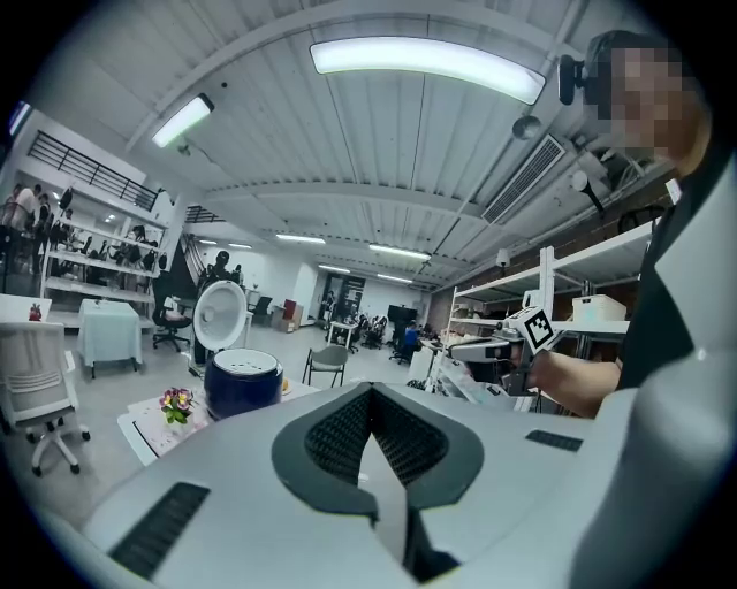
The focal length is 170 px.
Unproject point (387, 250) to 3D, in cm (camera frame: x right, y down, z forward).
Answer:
(42.1, -100.4, 353.9)

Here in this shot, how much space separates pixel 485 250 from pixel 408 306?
2.635 m

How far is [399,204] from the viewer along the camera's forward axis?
7.271 ft

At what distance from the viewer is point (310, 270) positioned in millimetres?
5164

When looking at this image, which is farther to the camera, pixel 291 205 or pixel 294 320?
pixel 294 320

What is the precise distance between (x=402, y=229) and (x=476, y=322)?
227.4 cm

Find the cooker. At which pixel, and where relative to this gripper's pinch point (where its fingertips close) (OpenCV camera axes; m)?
[244, 381], offset (-0.385, 0.203, 0.334)

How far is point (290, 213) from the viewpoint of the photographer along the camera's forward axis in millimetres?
3325

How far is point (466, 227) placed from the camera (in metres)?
2.647

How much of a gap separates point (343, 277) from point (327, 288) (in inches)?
22.99

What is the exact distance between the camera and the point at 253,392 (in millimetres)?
458

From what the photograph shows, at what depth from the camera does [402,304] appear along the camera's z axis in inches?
202.88

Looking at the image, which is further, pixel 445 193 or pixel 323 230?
pixel 323 230

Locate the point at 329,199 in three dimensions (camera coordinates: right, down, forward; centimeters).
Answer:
(-63.6, -169.1, 271.3)

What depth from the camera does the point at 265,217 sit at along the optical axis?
3.551 m

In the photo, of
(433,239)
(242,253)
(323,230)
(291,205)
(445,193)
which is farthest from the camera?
(242,253)

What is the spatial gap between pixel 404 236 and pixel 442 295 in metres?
2.368

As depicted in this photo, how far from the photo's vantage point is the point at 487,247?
122.26 inches
